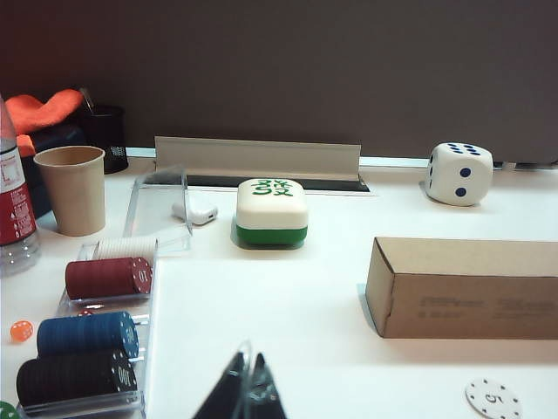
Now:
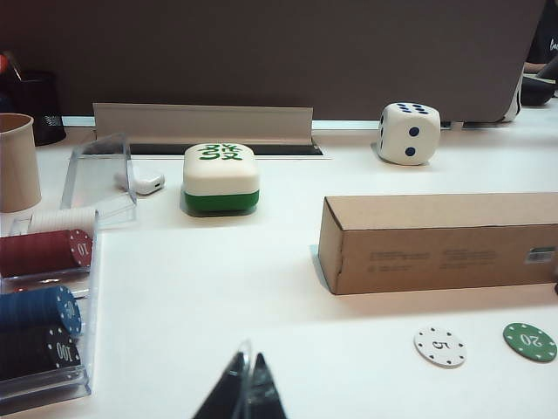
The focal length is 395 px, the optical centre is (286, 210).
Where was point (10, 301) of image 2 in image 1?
[79, 324]
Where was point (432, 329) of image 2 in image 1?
[485, 381]
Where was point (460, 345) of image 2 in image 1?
[515, 400]
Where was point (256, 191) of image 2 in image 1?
[305, 227]
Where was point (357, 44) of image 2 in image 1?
[407, 85]
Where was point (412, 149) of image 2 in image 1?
[463, 190]
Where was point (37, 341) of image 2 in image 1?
[102, 364]
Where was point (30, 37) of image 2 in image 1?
[104, 76]
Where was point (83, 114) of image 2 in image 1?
[145, 146]
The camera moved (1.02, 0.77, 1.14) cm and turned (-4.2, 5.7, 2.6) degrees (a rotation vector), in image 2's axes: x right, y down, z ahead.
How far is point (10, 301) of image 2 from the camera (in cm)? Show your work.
Match in image 1: (79, 324)
Lens distortion: small
With the camera's turn undone = (79, 324) rotated by (4.2, -5.7, -2.6) degrees = (36, 309)
Disparity in x = 36 - 10 = 26 px
Pixels from centre = 36 - 286 = -250 px
Depth = (focal length * move right - pixels from centre * move ahead) / disparity = (395 * 1.02 - (-250) * 1.14) / 26 = (402.9 - (-285)) / 26 = 687.9 / 26 = 26.5 cm
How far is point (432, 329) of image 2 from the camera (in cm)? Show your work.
Match in image 1: (485, 381)
Lens distortion: small
With the camera's turn undone = (485, 381) rotated by (4.2, -5.7, -2.6) degrees = (440, 334)
Disparity in x = 440 - 432 = 8 px, too small to triangulate
Estimated depth ~ 32.1 cm
